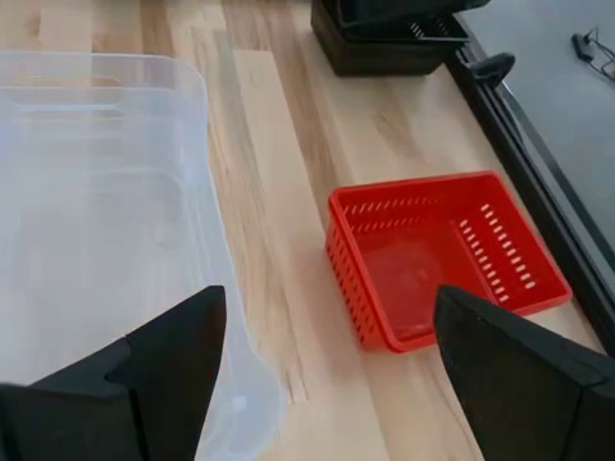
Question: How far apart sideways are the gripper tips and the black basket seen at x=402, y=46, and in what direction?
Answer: 4.2 inches right.

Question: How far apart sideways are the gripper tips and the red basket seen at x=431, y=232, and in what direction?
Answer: 4.4 inches right.

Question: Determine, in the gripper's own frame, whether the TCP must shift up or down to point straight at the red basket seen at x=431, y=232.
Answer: Down.

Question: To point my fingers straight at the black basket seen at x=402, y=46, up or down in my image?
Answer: Up.

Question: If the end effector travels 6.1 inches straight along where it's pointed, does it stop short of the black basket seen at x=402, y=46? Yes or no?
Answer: Yes.

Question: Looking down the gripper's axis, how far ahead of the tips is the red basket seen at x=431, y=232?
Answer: 9.5 inches.

